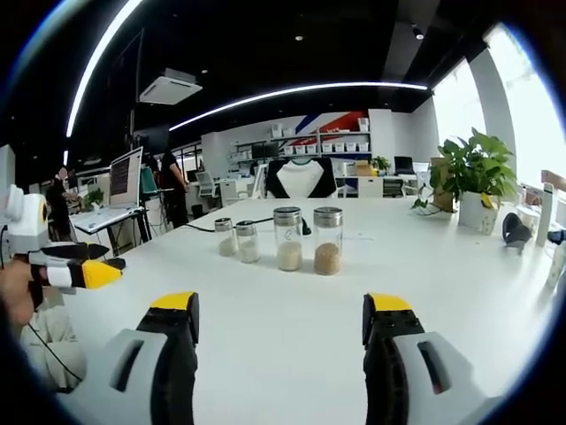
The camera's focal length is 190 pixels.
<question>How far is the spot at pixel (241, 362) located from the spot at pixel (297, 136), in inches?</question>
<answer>~216.9 inches</answer>
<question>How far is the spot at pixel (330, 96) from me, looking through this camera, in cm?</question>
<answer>Estimated at 422.3 centimeters.</answer>
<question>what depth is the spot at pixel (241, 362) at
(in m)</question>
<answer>Around 0.164 meters.</answer>
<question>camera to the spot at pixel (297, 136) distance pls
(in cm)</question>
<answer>511.0 centimeters or so.</answer>
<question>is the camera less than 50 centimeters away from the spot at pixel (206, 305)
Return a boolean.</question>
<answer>true</answer>
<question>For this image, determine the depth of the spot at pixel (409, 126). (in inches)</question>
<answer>Estimated at 150.6 inches.</answer>
